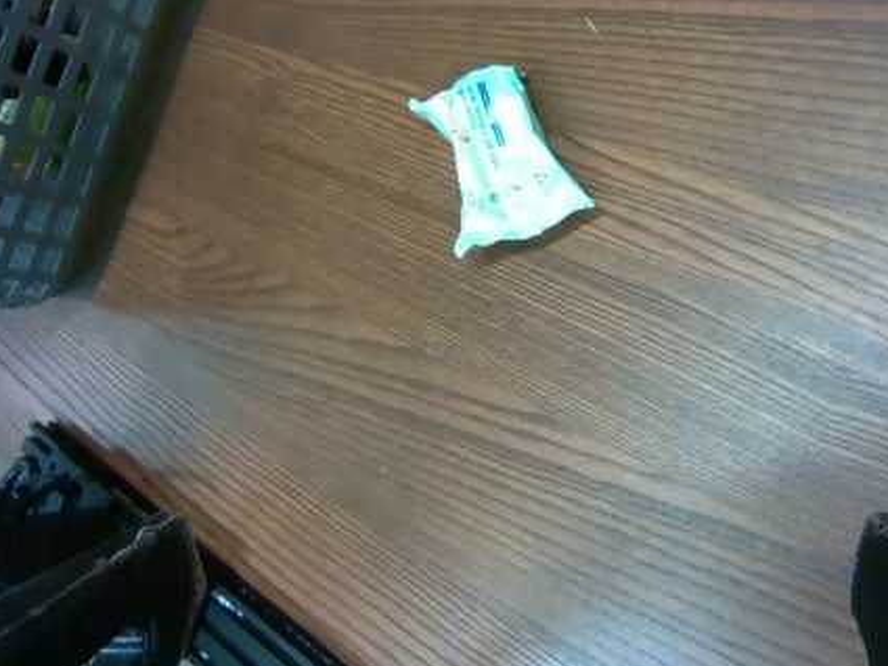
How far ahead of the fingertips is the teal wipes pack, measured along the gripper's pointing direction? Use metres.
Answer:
Roughly 0.319 m ahead of the tips.
